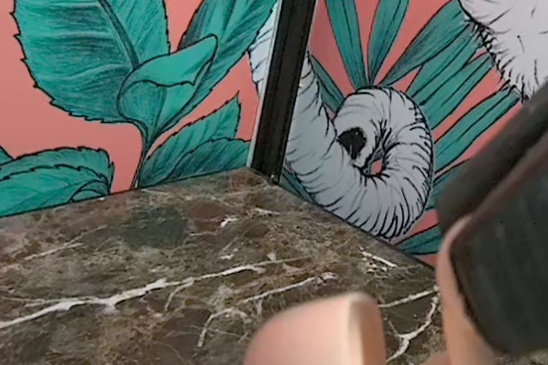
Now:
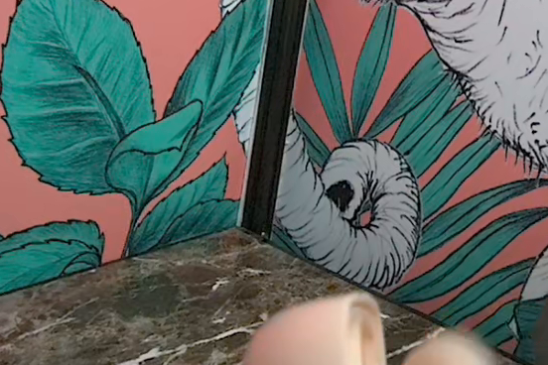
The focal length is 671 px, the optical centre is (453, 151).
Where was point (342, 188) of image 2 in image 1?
[355, 136]
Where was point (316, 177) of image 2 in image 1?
[328, 122]
